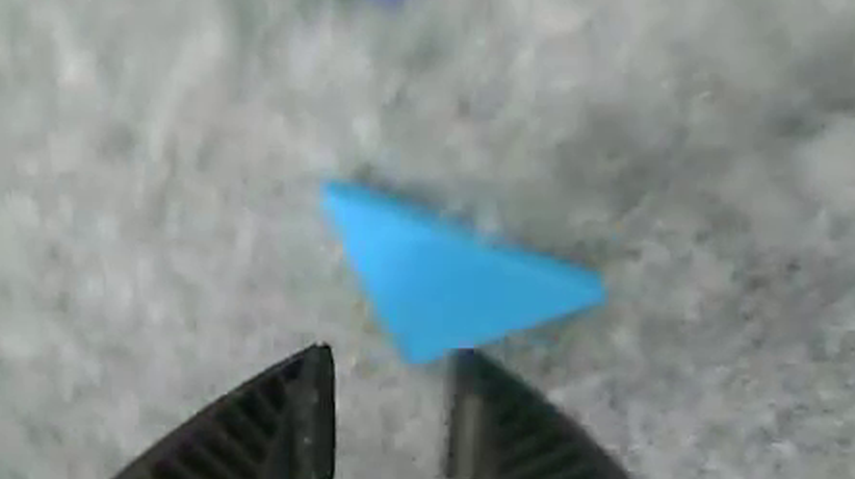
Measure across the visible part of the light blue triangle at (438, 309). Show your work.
Real size ≈ 2.4 cm
Edge pixels: (419, 362), (469, 231)
Size in pixels = sqrt((469 - 419)^2 + (362 - 231)^2) = 140 px
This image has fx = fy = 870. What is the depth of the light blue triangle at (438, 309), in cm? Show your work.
Depth = focal length * real size / size in pixels = 870 * 2.4 / 140 = 14.9 cm
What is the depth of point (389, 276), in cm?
13.8
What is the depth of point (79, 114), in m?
0.14
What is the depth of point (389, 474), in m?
0.16
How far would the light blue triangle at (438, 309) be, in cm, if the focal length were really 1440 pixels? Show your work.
Depth = focal length * real size / size in pixels = 1440 * 2.4 / 140 = 24.7 cm
